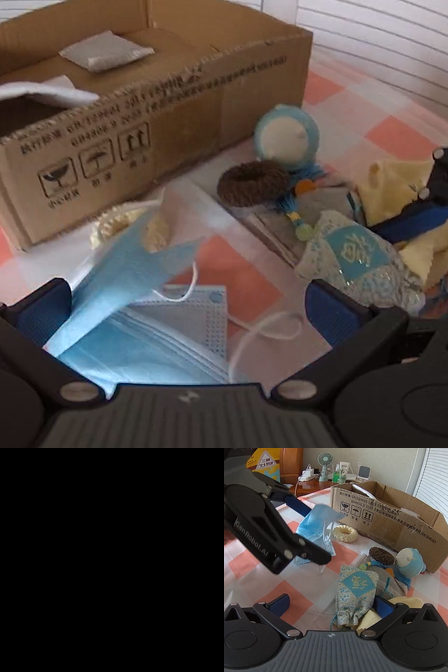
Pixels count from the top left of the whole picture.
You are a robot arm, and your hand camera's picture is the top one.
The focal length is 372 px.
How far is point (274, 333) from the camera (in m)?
0.170
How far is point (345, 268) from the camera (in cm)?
16.8
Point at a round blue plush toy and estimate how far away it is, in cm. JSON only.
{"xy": [286, 133], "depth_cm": 22.7}
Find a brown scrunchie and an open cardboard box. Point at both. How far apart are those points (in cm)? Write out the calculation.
Brown scrunchie: at (254, 184), depth ≈ 21.8 cm
Open cardboard box: at (172, 118), depth ≈ 21.3 cm
Difference in the image plane ≈ 6.1 cm
Depth difference = 21.8 - 21.3 = 0.5 cm
Total distance = sqrt(difference in the image plane^2 + depth difference^2) = sqrt(6.1^2 + 0.5^2) = 6.1 cm
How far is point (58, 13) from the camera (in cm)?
35.0
